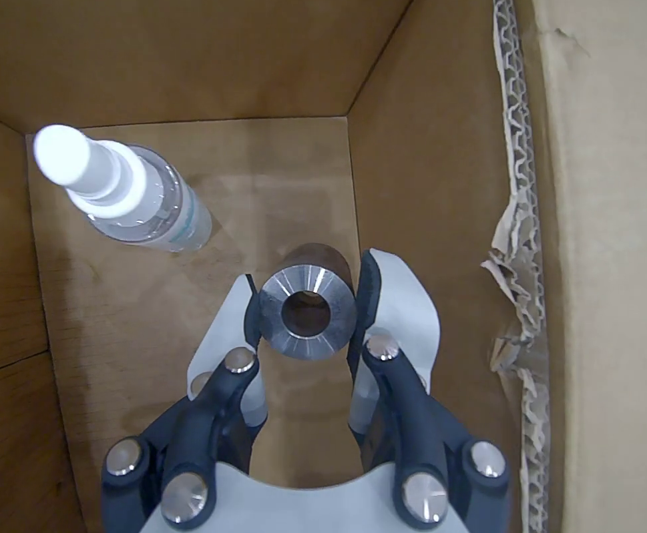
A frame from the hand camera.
(1) Find the distance between the point at (404, 422) and the camera.
a) 43 mm b) 71 mm
Solution: b
(2) what depth is the point at (493, 505) at
a) 130 mm b) 270 mm c) 562 mm d) 63 mm
Solution: d
(3) Farther one, the short steel cylinder at (306, 311) or the point at (10, 331)?
a) the point at (10, 331) b) the short steel cylinder at (306, 311)
Solution: a
(4) Tell me how far into the scene the point at (243, 75) sits, measured from the camera.
a) 245 mm b) 87 mm c) 123 mm d) 173 mm
Solution: d
(5) Between the point at (106, 271) and the point at (209, 429), which is nearer the lens?
a) the point at (106, 271) b) the point at (209, 429)
Solution: b
(6) What's the range from the camera to the point at (328, 45)?
a) 93 mm b) 155 mm c) 258 mm
Solution: b
(7) Any idea how far the point at (10, 331) is from the short steel cylinder at (306, 311)?
a) 189 mm b) 475 mm c) 754 mm d) 299 mm
Solution: a
(8) dist the point at (493, 505) to the point at (106, 271)?
a) 239 mm b) 488 mm c) 998 mm
Solution: a
